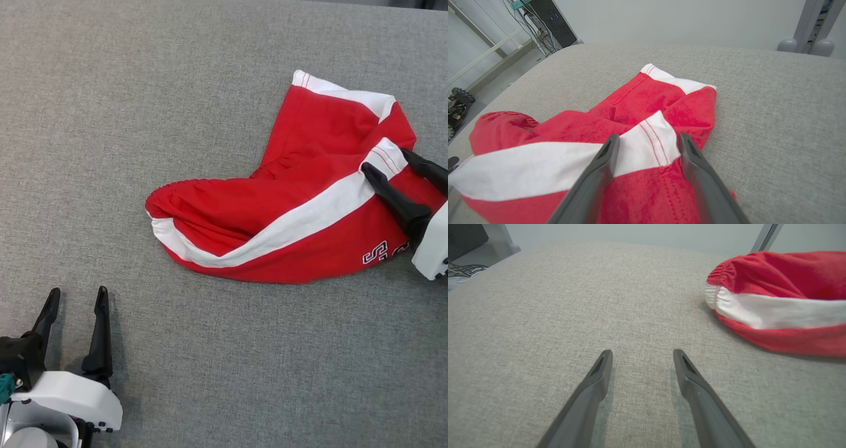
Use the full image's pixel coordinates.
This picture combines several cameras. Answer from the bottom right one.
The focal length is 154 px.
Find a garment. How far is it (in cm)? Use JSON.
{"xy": [777, 308], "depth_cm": 11.1}
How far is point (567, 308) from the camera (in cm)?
15.6
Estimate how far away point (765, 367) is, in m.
0.120
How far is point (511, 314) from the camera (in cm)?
14.9
